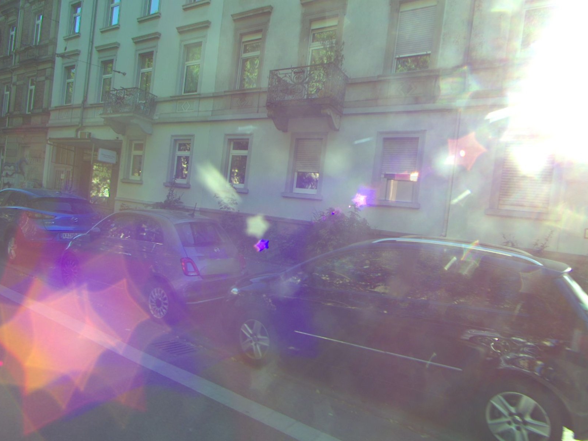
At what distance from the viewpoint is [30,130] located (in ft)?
66.6

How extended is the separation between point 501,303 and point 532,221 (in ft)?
20.9

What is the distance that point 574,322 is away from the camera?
109 inches

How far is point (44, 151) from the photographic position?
65.6ft

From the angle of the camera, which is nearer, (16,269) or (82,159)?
(16,269)

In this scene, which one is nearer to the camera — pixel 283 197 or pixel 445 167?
pixel 445 167

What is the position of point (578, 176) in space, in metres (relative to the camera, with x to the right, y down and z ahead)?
(6.12, -0.91, 7.74)

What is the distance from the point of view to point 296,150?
38.8 feet

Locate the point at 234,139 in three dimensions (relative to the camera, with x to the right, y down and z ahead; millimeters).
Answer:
(-2136, -2813, 13170)

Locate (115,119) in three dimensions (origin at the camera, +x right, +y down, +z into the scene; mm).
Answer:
(-7608, -4121, 15704)

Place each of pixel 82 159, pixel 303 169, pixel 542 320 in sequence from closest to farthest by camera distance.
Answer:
pixel 542 320 → pixel 303 169 → pixel 82 159

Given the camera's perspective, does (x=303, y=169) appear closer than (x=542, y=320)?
No

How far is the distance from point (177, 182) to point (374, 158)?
829 cm

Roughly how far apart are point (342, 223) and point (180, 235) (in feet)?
17.2

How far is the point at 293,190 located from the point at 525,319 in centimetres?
938

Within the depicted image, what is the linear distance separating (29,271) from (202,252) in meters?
4.39

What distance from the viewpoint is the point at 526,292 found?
295 centimetres

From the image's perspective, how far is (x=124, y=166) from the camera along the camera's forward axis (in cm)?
1637

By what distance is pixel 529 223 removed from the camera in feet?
26.8

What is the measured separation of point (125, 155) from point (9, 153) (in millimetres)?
10992

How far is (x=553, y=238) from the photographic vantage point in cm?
784

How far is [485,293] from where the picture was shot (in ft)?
10.1

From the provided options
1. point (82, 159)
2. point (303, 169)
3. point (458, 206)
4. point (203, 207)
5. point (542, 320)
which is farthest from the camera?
point (82, 159)
